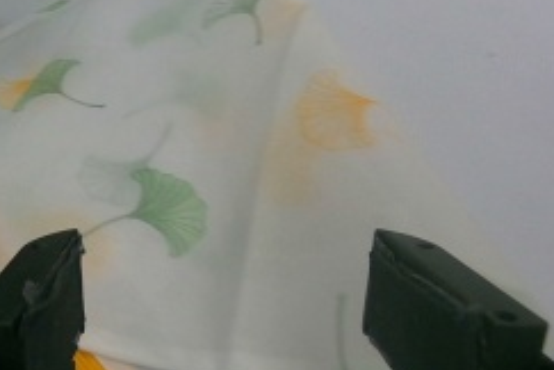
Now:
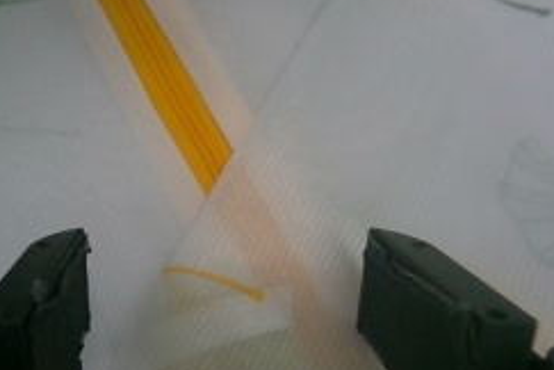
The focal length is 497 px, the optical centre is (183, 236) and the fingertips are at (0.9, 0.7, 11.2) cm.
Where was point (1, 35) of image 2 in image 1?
out of view
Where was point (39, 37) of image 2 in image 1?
out of view
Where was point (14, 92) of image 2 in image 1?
out of view
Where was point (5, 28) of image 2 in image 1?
out of view
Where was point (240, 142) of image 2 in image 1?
out of view
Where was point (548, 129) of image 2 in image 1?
[100, 149]
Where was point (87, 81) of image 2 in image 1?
out of view
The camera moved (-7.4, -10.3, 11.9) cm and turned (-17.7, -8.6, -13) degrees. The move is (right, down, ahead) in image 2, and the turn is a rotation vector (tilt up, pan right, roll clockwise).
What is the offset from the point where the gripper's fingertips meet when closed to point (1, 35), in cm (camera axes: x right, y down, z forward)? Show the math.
In image 1: out of view, so can't triangulate
Depth by eye ≈ 14.6 cm
Right of the camera = (x - centre x) * depth / focal length = (1 - 183) * 14.6 / 497 = -5.3 cm
Down from the camera = (y - centre y) * depth / focal length = (35 - 236) * 14.6 / 497 = -5.9 cm
Offset = (right, down, depth) - fingertips = (-5.3, -5.9, 14.6) - (0.9, 0.7, 11.2) = (-6.2, -6.6, 3.4) cm
Is that point where the fingertips would close? no
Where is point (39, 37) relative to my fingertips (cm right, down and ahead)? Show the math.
In image 1: out of view, so can't triangulate
Depth by eye ≈ 14.5 cm
Right of the camera = (x - centre x) * depth / focal length = (39 - 183) * 14.5 / 497 = -4.2 cm
Down from the camera = (y - centre y) * depth / focal length = (37 - 236) * 14.5 / 497 = -5.8 cm
Offset = (right, down, depth) - fingertips = (-4.2, -5.8, 14.5) - (0.9, 0.7, 11.2) = (-5.1, -6.5, 3.3) cm
Is that point where the fingertips would close? no
